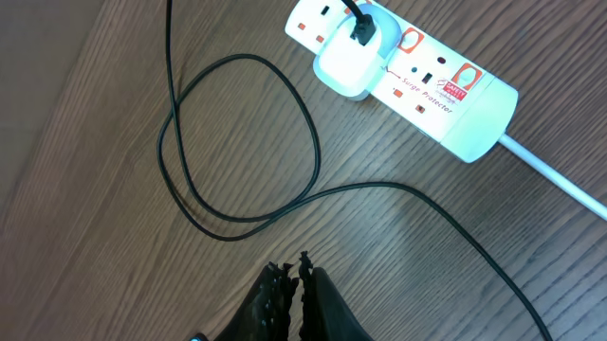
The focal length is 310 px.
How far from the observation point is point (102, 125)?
40.9 cm

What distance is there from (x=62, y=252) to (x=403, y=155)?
49.7 centimetres

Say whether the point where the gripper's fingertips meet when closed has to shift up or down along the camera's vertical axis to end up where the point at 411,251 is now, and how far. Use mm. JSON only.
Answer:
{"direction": "down", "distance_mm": 41}

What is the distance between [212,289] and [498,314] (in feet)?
0.952

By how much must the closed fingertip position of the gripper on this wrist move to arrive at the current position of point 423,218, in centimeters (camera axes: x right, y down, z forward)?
(11.1, 1.0, 18.2)

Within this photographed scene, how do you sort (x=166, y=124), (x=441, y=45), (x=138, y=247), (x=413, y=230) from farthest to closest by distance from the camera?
(x=138, y=247) > (x=166, y=124) > (x=413, y=230) > (x=441, y=45)

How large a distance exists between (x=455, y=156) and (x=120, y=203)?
399mm

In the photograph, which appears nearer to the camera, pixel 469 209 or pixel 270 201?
pixel 469 209

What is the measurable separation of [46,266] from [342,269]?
1.512 ft

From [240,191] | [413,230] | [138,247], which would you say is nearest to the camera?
[413,230]

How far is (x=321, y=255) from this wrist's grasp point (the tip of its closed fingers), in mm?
225

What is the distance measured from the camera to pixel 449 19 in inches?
10.27

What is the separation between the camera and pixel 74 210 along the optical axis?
43.7 cm

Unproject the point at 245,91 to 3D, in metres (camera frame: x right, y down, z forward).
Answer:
(-0.060, -0.084, 0.332)

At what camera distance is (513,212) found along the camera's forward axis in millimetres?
252

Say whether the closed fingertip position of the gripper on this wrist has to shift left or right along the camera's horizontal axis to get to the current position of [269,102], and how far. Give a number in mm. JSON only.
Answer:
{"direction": "left", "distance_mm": 32}

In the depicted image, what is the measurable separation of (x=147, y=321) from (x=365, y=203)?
32.8cm

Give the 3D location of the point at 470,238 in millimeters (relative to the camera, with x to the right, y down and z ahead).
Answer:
(146, 59, 263)

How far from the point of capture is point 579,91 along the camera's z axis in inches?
9.17

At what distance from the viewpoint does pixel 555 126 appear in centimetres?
23.9

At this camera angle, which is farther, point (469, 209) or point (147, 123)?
point (147, 123)

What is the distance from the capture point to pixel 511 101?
228 mm

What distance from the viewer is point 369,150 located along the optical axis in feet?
0.950

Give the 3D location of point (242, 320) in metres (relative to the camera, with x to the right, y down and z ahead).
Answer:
(-0.012, 0.030, 0.061)

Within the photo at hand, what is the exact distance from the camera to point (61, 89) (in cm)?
43.4

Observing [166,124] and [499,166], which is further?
[166,124]

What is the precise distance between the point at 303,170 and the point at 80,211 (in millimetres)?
343
